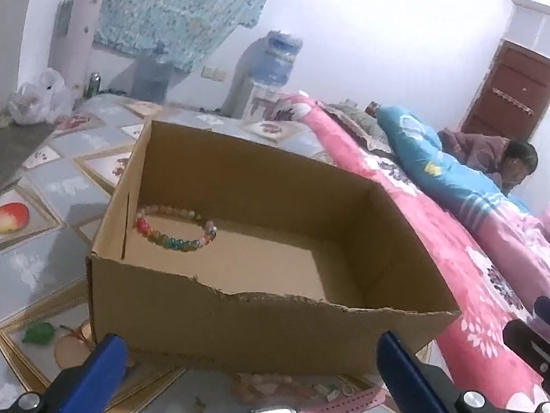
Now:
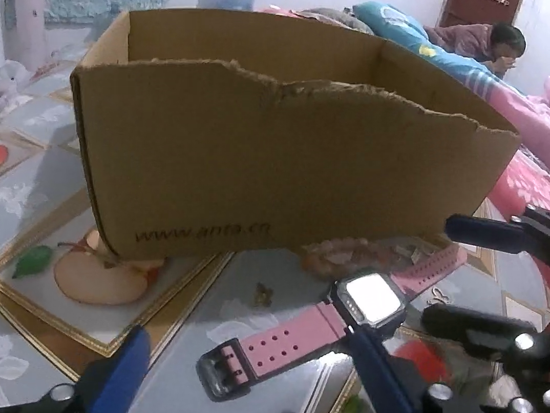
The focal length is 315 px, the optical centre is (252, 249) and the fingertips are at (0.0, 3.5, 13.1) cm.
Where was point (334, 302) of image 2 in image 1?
out of view
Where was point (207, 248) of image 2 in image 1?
[167, 362]
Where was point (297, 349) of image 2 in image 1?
out of view
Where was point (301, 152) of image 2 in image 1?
[240, 327]
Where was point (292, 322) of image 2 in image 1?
out of view
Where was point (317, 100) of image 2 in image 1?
[254, 304]
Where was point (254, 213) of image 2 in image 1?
[204, 351]
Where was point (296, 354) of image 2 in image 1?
out of view
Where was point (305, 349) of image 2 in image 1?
out of view
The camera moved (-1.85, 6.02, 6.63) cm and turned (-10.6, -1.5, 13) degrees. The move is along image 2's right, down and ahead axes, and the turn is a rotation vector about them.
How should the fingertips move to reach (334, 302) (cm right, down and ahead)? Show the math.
Match in image 1: out of view, so can't triangulate
Estimated depth ≈ 16.8 cm
Right of the camera = (x - centre x) × depth / focal length = (334 - 252) × 16.8 / 315 = 4.4 cm
Down from the camera = (y - centre y) × depth / focal length = (302 - 249) × 16.8 / 315 = 2.8 cm
From the fingertips = (right, down, depth) - fingertips = (4.4, 2.8, 16.8) - (0.0, 3.5, 13.1) = (4.4, -0.7, 3.7) cm
Would closing now pinch that exact spot? no
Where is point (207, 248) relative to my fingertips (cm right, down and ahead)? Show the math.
Match in image 1: (167, 362)
Lens distortion: too large to triangulate
Estimated depth ≈ 18.6 cm
Right of the camera = (x - centre x) × depth / focal length = (207 - 252) × 18.6 / 315 = -2.7 cm
Down from the camera = (y - centre y) × depth / focal length = (248 - 249) × 18.6 / 315 = -0.1 cm
From the fingertips = (right, down, depth) - fingertips = (-2.7, -0.1, 18.6) - (0.0, 3.5, 13.1) = (-2.7, -3.6, 5.5) cm
Would closing now pinch that exact spot? no
